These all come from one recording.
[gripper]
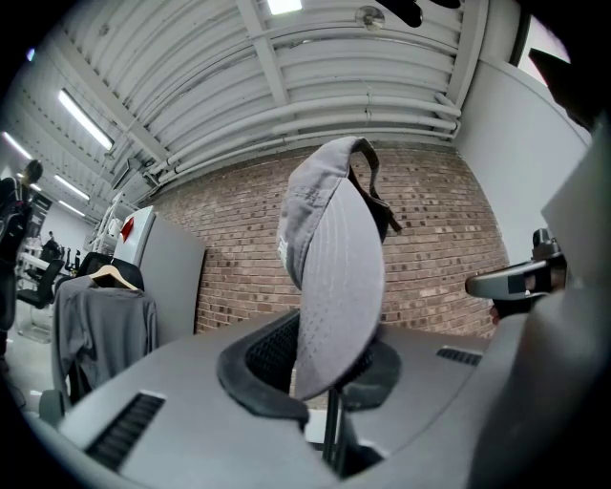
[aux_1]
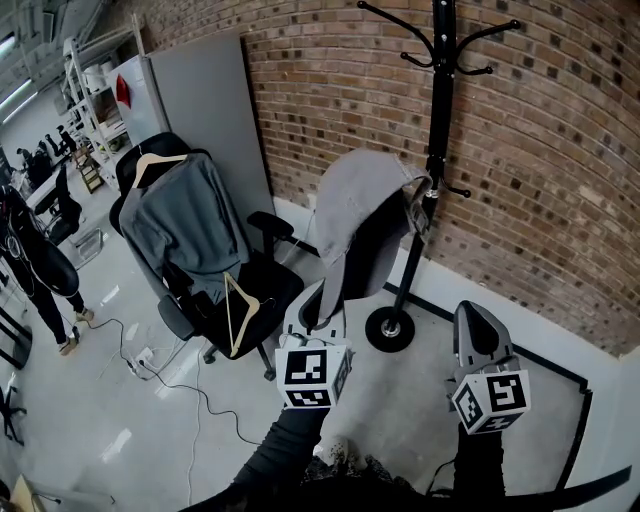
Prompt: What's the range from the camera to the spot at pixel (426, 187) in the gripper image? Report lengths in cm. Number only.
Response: 98

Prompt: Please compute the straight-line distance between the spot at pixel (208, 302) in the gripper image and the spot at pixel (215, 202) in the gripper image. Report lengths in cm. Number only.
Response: 96

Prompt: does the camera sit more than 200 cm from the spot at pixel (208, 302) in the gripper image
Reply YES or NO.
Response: NO.

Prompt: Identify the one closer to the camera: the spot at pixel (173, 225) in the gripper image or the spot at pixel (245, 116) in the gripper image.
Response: spot at pixel (173, 225) in the gripper image

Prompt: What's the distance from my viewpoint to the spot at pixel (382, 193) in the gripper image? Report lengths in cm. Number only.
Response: 102

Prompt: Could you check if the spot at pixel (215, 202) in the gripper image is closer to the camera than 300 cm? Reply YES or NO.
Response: YES.

